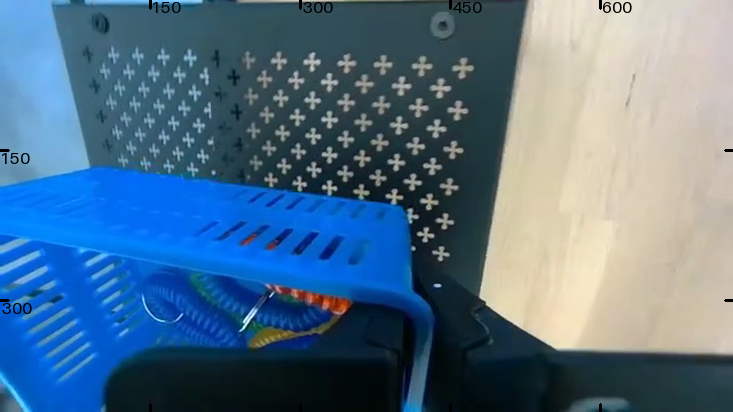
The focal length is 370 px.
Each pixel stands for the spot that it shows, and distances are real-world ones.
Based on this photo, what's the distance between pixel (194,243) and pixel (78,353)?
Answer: Estimated: 12.6 cm.
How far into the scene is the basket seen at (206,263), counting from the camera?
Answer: Close to 8.5 cm.
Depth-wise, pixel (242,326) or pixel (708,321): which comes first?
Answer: Pixel (242,326) sits closer.
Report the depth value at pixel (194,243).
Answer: The camera is 9.1 cm from pixel (194,243).
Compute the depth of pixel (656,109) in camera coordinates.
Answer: Roughly 25.2 cm from the viewpoint.
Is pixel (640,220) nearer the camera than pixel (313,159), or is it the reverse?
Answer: Looks like pixel (313,159).
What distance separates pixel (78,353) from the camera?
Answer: About 16.4 cm.
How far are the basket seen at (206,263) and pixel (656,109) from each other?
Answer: I'd say 30.0 cm.
